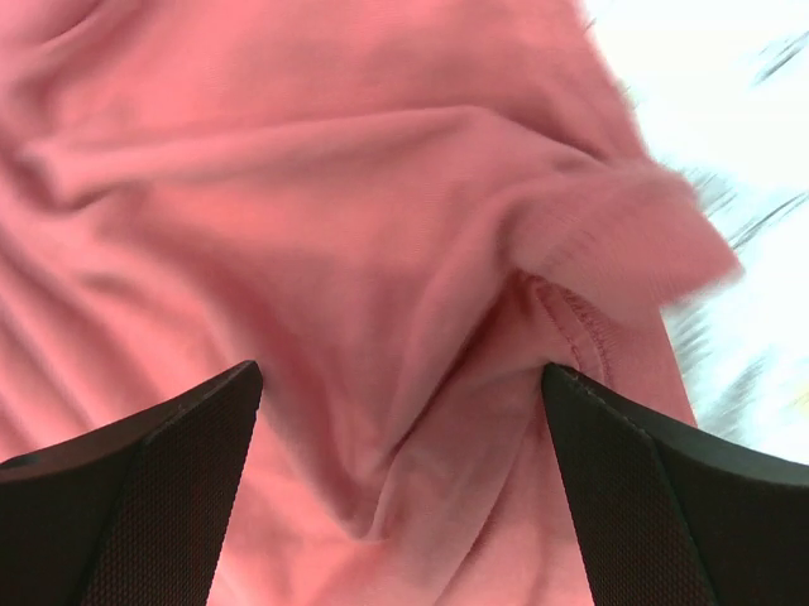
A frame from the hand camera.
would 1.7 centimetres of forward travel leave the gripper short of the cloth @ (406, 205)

Yes.

